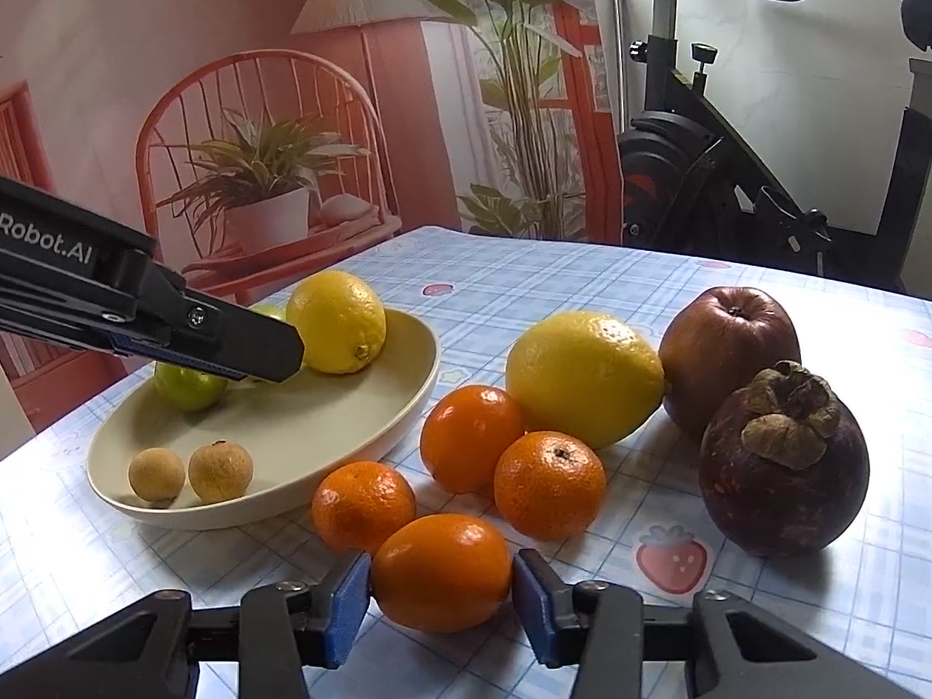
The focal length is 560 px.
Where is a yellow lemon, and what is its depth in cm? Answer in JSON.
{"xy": [583, 375], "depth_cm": 19.5}
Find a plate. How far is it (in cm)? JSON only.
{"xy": [303, 426], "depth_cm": 27.9}
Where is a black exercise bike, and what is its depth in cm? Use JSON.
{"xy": [691, 168], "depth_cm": 93.7}
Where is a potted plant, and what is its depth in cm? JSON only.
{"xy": [258, 175], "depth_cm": 78.6}
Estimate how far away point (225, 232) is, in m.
0.805
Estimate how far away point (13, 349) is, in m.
0.704
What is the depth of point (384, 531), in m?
0.182
